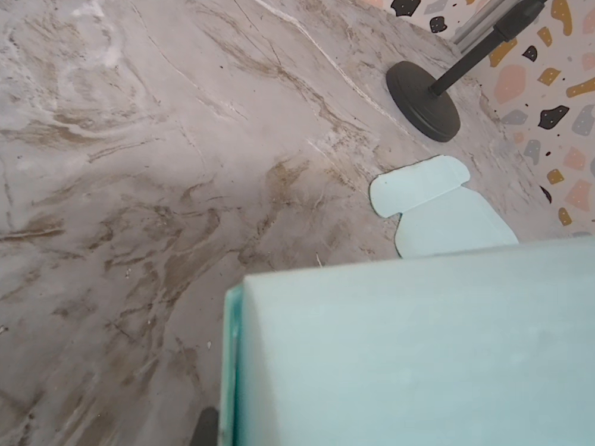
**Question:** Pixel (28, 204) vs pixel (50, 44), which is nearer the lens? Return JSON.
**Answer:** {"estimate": "pixel (28, 204)"}

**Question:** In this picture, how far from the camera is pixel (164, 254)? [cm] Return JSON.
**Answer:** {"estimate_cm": 23.0}

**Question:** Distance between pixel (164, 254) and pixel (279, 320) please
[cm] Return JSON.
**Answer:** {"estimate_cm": 18.0}

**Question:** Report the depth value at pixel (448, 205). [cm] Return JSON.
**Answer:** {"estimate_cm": 46.1}

